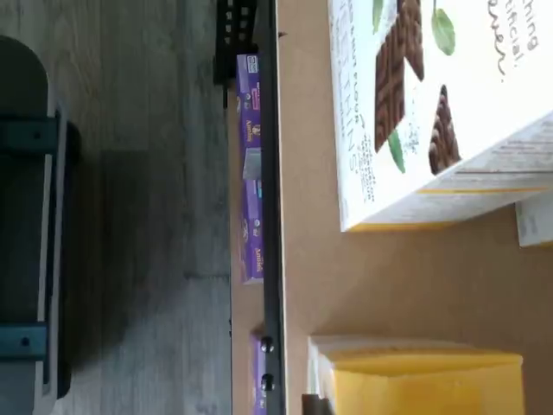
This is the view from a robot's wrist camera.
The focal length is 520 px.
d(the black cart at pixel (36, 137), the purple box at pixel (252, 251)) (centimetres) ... 30.0
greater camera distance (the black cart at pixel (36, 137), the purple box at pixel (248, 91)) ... purple box
